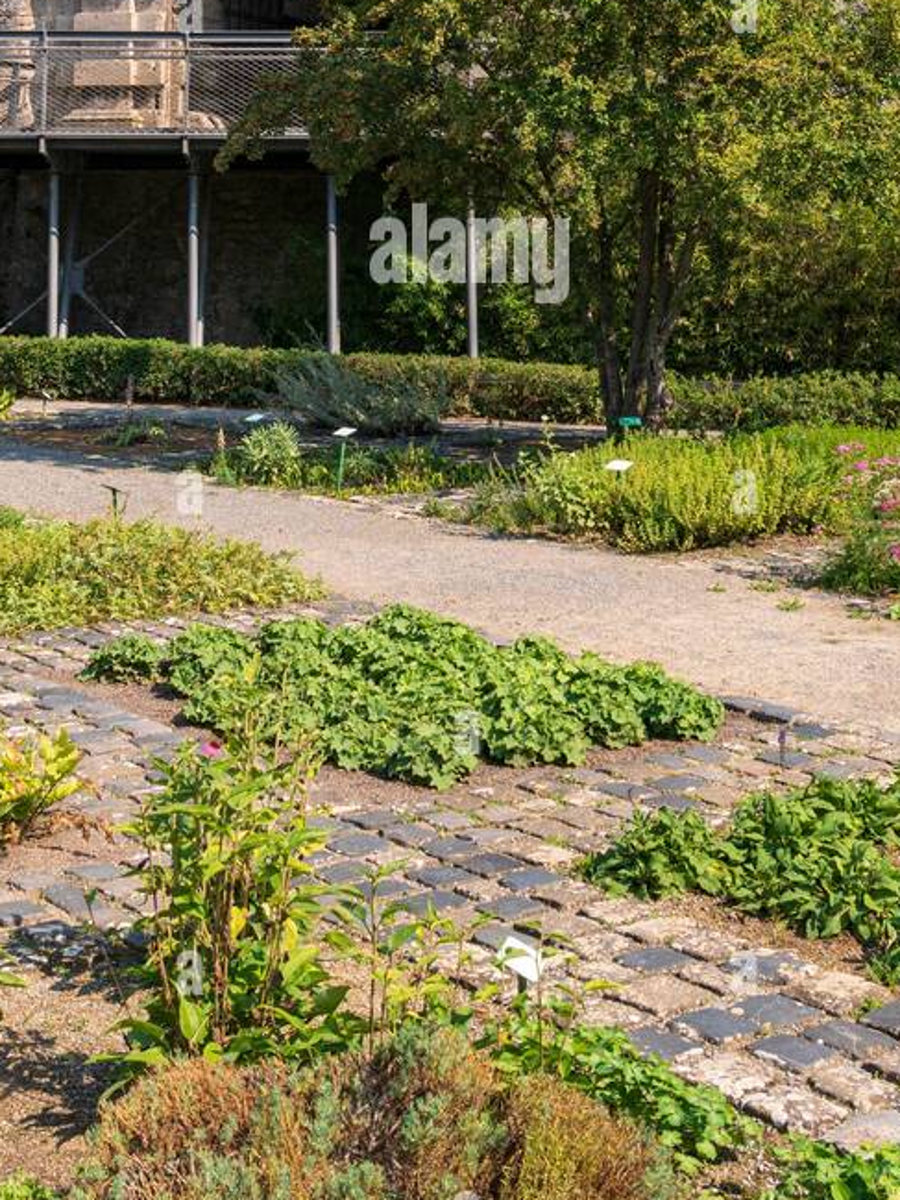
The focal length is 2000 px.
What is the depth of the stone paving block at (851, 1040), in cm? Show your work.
Opposite edges: (809, 1028), (893, 1047)
Physical size ~ 19.1 cm
Size in the image = sqrt((893 - 809)**2 + (1047 - 1028)**2) = 86 px
Distance = focal length * physical size / size in the image = 2000 * 19.1 / 86 = 444.2 cm
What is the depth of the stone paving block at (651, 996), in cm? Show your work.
Opposite edges: (627, 982), (692, 1009)
Physical size ~ 16.3 cm
Size in the image = sqrt((692 - 627)**2 + (1009 - 982)**2) = 70 px
Distance = focal length * physical size / size in the image = 2000 * 16.3 / 70 = 465.7 cm
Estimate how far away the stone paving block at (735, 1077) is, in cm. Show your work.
Opposite edges: (685, 1057), (773, 1111)
Physical size ~ 21.8 cm
Size in the image = sqrt((773 - 685)**2 + (1111 - 1057)**2) = 103 px
Distance = focal length * physical size / size in the image = 2000 * 21.8 / 103 = 423.3 cm
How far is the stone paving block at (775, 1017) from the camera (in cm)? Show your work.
Opposite edges: (742, 1015), (817, 1015)
Physical size ~ 17.0 cm
Size in the image = 817 - 742 = 75 px
Distance = focal length * physical size / size in the image = 2000 * 17.0 / 75 = 453.3 cm
